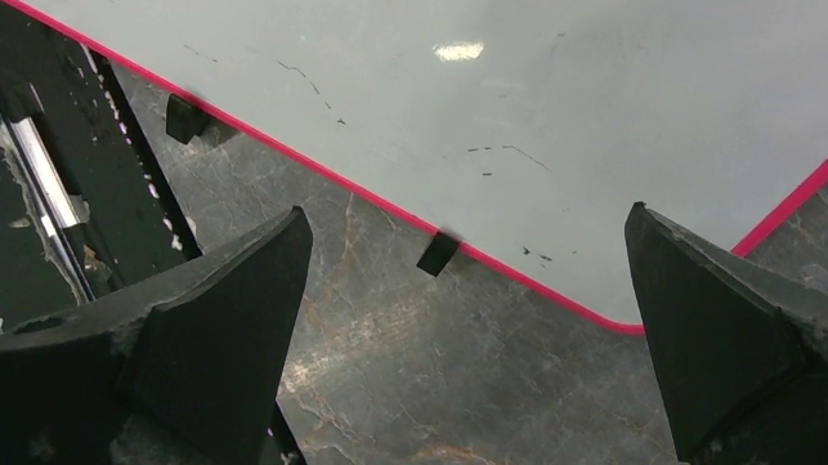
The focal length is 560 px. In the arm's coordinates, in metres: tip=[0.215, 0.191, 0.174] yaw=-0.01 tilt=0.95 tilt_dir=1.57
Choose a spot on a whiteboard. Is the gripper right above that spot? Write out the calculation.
Whiteboard: at (546, 34)
Spot straight below the gripper: (474, 208)
Gap right in the image ≈ 0.028 m
Gap up in the image ≈ 0.066 m
Image right, in the arm's axes = (cos(yaw), sin(yaw)) = (cos(-0.01), sin(-0.01)) = (1.000, -0.010)
Image up, in the arm's axes = (-sin(yaw), cos(yaw)) = (0.010, 1.000)
Move = gap right × image right + gap up × image up = 0.028 × (1.000, -0.010) + 0.066 × (0.010, 1.000) = (0.029, 0.066) m
Goal = tip + move = (0.215, 0.191) + (0.029, 0.066) = (0.244, 0.257) m
Distance to move = √(0.029² + 0.066²) = 0.072 m
Lined up (within 0.02 m)? 0.072 ≥ 0.02, so no
